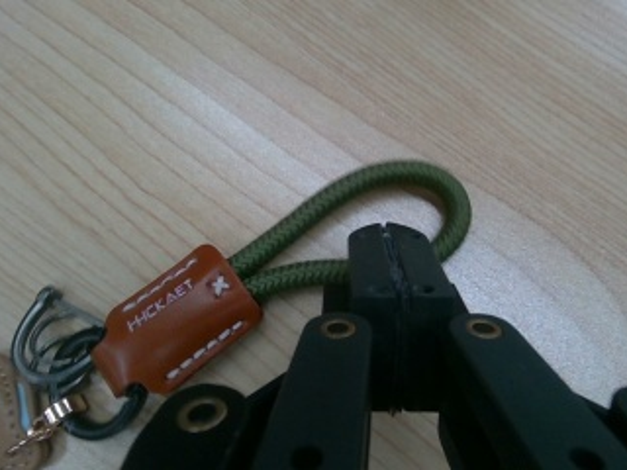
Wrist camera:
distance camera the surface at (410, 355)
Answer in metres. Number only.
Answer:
0.076
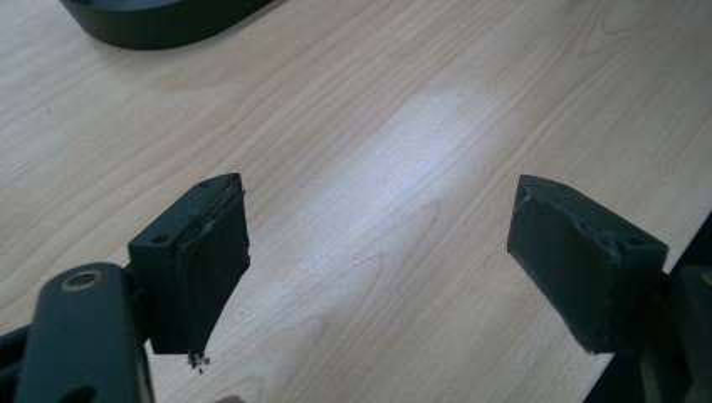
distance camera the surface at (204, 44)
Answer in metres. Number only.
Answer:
0.240
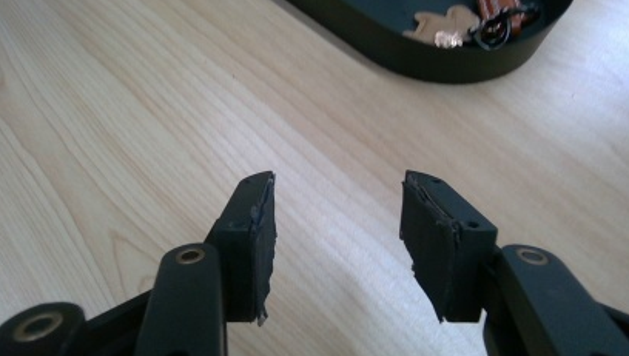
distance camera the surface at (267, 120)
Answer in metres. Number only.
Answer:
0.199
